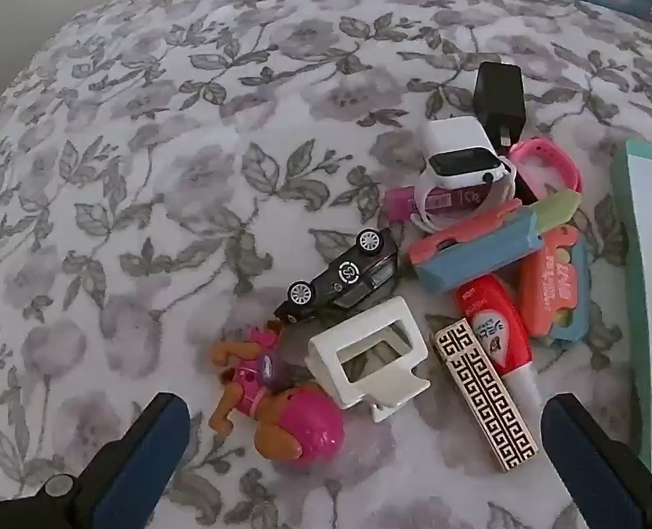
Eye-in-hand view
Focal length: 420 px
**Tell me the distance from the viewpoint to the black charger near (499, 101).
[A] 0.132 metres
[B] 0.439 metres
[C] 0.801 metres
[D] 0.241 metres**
[D]

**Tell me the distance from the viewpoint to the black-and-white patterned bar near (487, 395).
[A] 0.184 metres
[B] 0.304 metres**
[A]

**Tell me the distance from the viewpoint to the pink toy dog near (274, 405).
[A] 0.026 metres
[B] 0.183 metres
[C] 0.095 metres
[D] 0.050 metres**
[B]

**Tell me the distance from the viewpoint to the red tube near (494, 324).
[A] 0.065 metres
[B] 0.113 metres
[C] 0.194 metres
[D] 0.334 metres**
[C]

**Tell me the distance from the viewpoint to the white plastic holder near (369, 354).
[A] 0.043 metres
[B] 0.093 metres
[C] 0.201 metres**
[C]

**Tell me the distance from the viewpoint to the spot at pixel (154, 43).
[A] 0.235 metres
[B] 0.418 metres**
[B]

